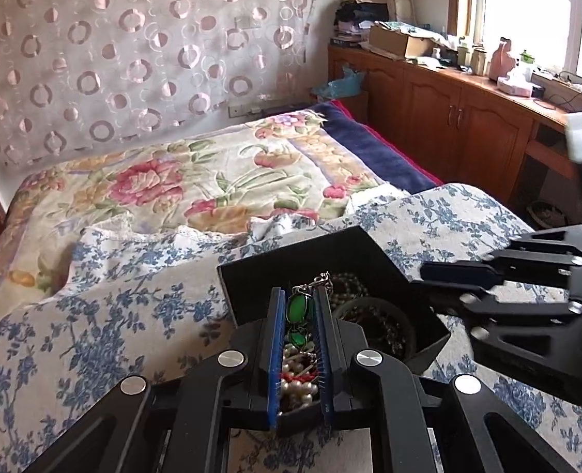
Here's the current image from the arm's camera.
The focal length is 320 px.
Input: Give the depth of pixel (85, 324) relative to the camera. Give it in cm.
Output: Pixel (85, 324) is at a depth of 25.9 cm.
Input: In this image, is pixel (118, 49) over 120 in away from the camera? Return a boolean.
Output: False
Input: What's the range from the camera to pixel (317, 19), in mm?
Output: Pixel (317, 19) appears at a camera distance of 1785 mm.
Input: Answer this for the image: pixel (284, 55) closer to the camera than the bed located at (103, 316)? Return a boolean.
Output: False
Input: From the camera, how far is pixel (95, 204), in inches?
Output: In this image, the depth of pixel (95, 204) is roughly 36.2 in.
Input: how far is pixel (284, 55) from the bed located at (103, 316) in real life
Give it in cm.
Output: A straight line from the bed located at (103, 316) to pixel (284, 55) would be 201.7 cm long.
